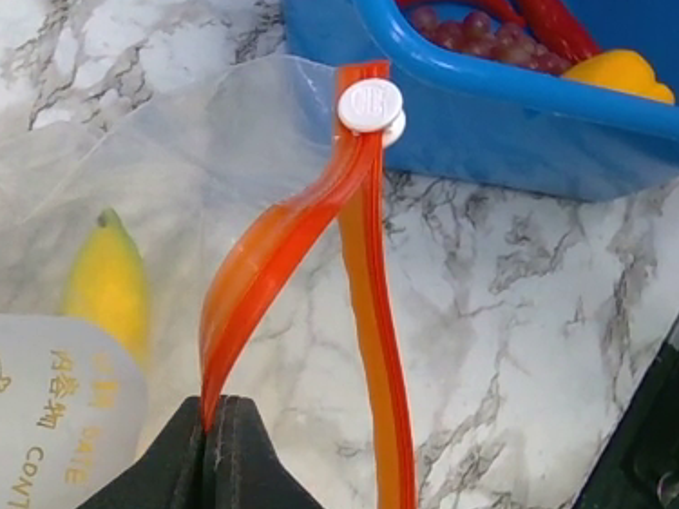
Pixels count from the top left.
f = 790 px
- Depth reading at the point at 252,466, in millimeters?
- around 104 millimetres
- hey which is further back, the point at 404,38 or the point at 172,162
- the point at 172,162
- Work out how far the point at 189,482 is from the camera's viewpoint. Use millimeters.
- around 101 millimetres
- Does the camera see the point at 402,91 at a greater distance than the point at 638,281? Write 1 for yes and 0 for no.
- 0
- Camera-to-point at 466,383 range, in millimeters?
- around 447 millimetres
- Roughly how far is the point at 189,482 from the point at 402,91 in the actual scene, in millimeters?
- around 300 millimetres
